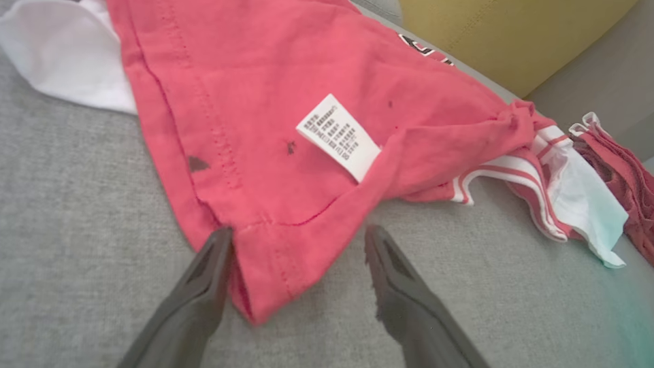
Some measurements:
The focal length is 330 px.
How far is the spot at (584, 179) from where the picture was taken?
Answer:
approx. 0.279 m
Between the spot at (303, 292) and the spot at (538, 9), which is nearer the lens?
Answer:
the spot at (303, 292)
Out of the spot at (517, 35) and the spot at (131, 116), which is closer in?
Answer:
the spot at (131, 116)
